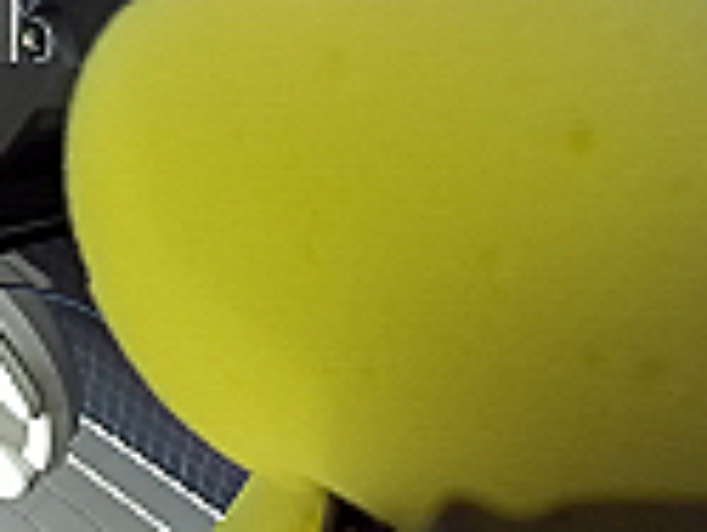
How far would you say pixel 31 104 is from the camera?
0.705ft

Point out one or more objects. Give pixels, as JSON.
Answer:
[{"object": "sponge", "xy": [438, 246]}]

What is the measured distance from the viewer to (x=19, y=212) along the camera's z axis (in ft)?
0.700

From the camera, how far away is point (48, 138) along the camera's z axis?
0.226 metres

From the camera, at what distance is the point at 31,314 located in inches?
21.25
